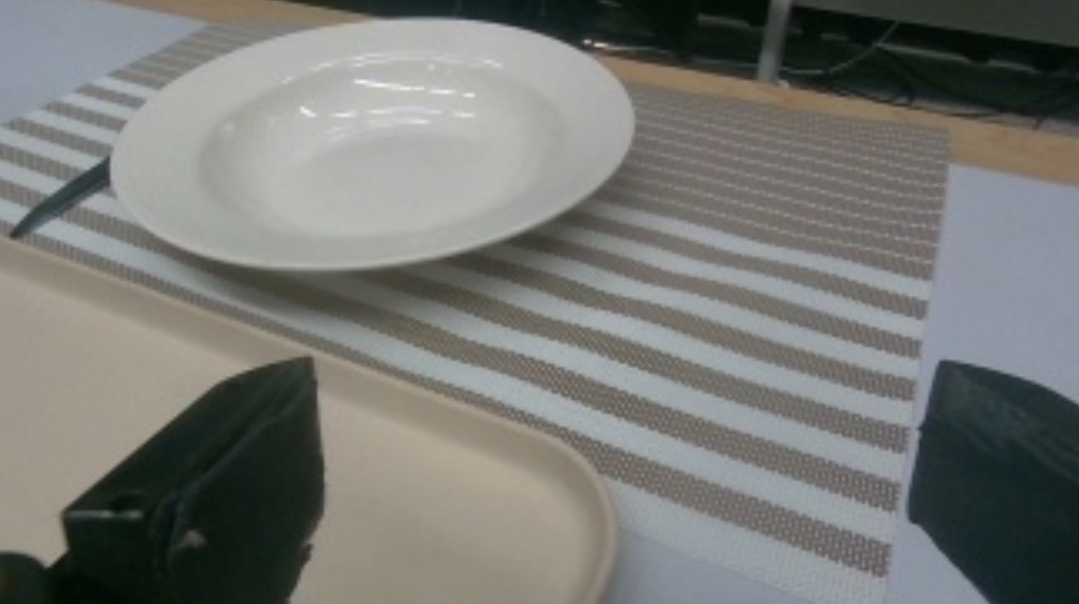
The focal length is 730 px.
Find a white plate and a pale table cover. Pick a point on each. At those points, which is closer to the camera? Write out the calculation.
White plate: pixel (369, 138), depth ≈ 34.6 cm
Pale table cover: pixel (1073, 275), depth ≈ 28.1 cm
Compare the depths: 28.1 < 34.6
Closer to the camera: pale table cover
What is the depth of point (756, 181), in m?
0.331
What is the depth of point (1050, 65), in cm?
177.1
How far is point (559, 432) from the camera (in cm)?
22.8
